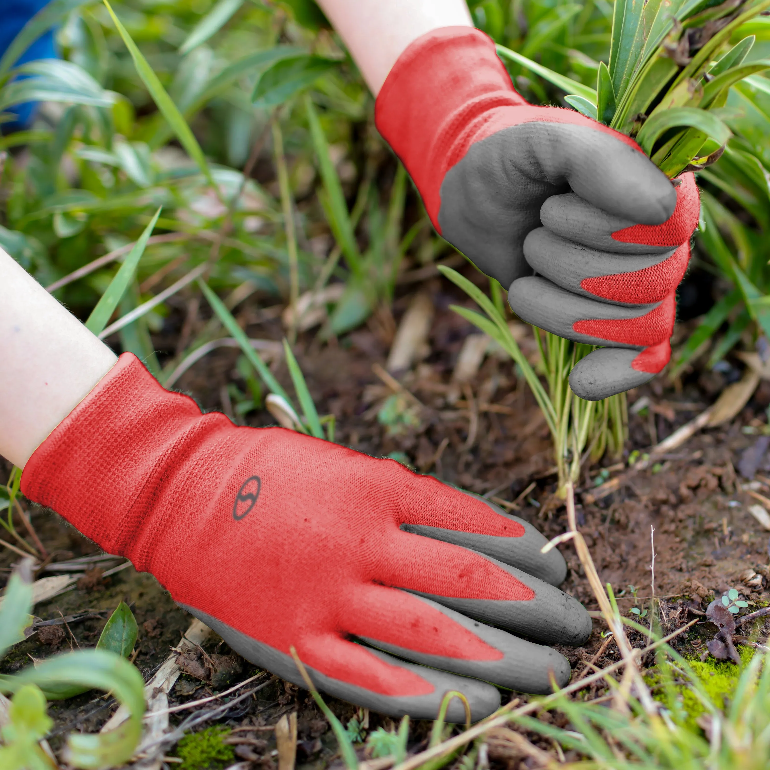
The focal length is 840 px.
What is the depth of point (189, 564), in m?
0.313
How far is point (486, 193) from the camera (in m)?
0.337
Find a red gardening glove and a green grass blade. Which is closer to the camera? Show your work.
Red gardening glove: pixel (310, 550), depth ≈ 31.0 cm
Green grass blade: pixel (333, 191), depth ≈ 45.9 cm
Comparison: 31.0 < 45.9
Closer: red gardening glove
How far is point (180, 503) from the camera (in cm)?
31.8
